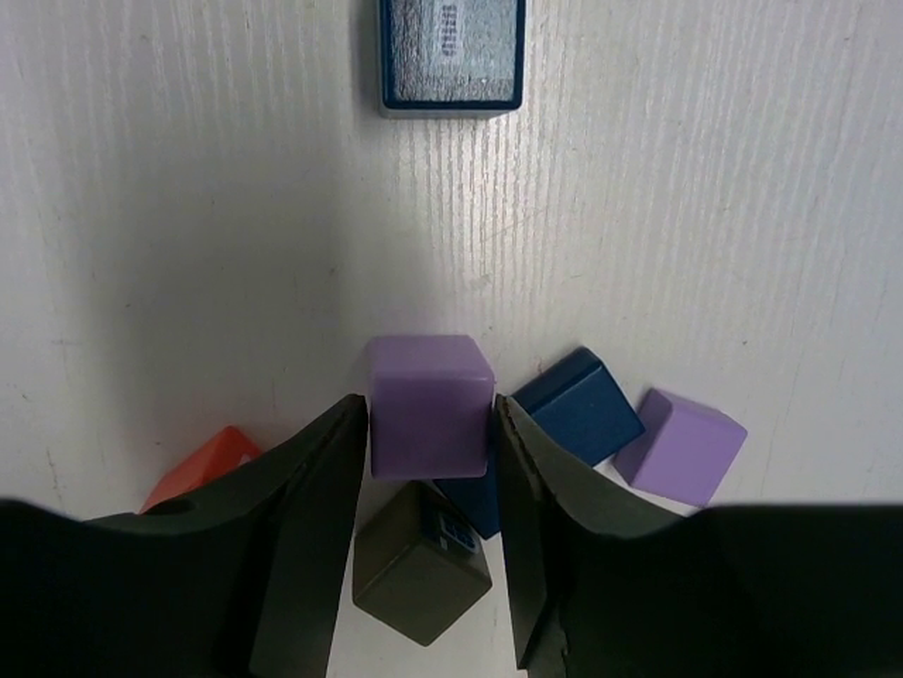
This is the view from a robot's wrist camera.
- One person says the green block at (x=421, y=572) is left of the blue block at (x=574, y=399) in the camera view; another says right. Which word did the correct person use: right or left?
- Left.
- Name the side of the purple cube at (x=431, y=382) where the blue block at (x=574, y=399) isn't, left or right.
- Left.
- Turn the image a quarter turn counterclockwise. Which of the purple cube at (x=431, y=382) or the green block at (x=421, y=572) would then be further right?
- The green block.
